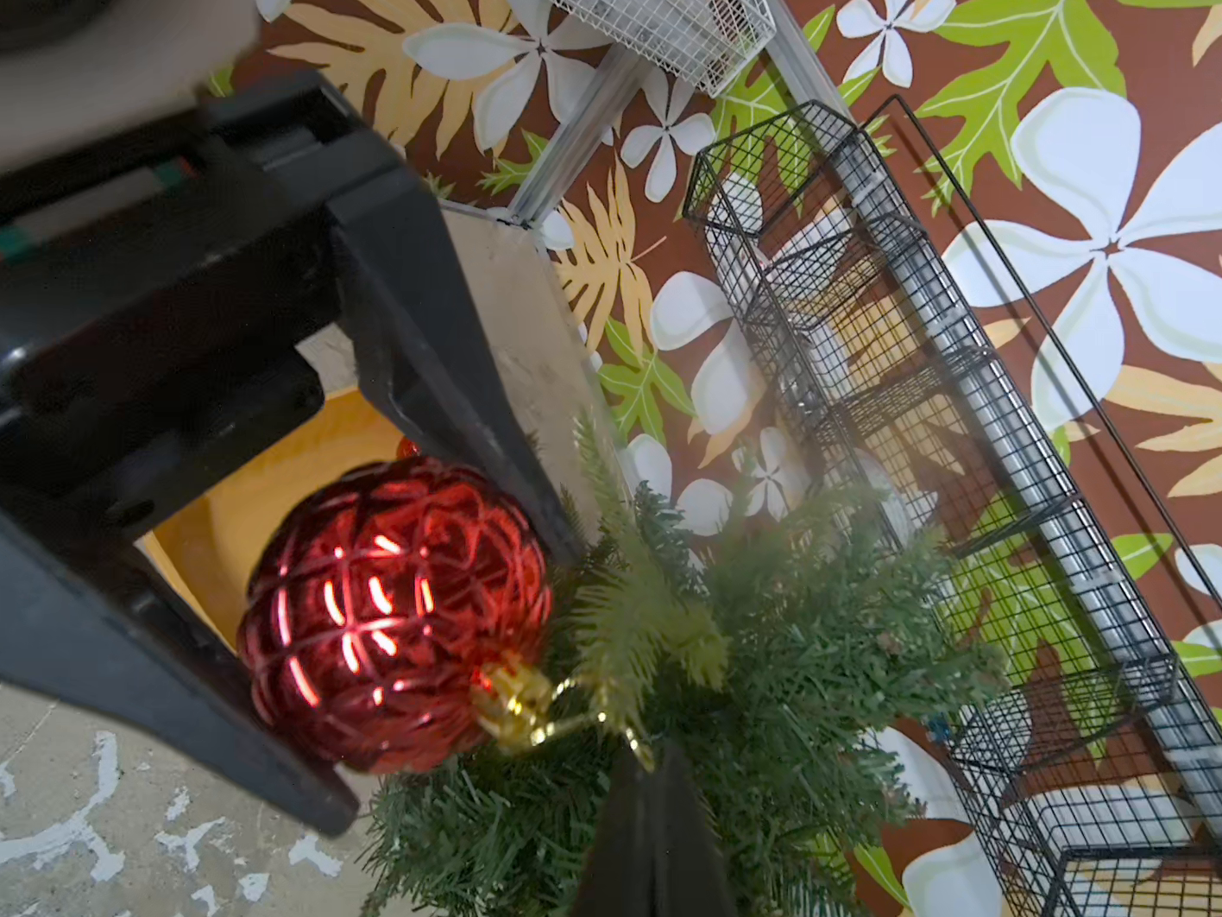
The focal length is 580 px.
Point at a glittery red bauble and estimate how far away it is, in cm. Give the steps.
Location: (399, 594)
Edges: (277, 530), (480, 674)
Apparent size = √((480 − 277)² + (674 − 530)²) = 249 px
Real size ≈ 4.1 cm
Depth = focal length × real size / apparent size = 580 × 4.1 / 249 = 9.6 cm
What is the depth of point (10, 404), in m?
0.082
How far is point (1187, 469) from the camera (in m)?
0.399
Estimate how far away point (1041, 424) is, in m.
0.431
